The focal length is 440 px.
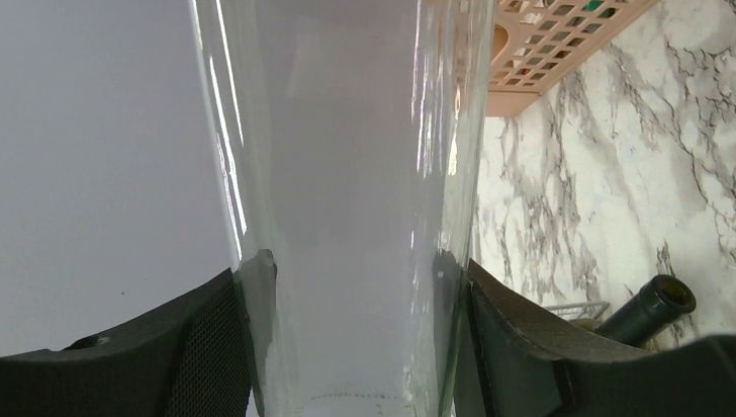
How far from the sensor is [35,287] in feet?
1.799

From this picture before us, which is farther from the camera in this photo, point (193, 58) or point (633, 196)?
point (193, 58)

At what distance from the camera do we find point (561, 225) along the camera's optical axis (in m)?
0.455

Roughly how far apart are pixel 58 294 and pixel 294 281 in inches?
23.06

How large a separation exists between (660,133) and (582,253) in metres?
0.138

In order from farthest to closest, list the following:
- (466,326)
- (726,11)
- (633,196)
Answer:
(633,196) > (726,11) > (466,326)

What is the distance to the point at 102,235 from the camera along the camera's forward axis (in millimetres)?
576

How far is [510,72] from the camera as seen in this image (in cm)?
42.7

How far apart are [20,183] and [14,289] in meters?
0.132

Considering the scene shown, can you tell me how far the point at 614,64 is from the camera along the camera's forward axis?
0.375 m

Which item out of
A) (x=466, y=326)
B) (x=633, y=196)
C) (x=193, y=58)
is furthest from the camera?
(x=193, y=58)

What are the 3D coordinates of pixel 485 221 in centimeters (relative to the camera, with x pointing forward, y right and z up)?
(62.8, 17.0, -1.8)

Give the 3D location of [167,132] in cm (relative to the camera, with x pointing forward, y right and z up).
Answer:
(61.1, -27.9, 10.6)

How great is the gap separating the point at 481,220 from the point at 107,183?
0.519 m

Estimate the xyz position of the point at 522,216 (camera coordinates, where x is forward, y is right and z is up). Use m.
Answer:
(0.532, 0.189, -0.009)

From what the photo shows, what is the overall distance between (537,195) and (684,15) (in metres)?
0.231

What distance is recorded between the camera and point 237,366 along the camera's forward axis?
105 mm

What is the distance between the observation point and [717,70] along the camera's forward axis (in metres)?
0.284

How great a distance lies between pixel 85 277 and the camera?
1.852ft

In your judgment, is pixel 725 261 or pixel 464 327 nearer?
pixel 464 327

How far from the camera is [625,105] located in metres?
0.365

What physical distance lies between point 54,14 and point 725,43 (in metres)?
0.747

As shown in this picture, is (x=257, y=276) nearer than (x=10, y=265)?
Yes
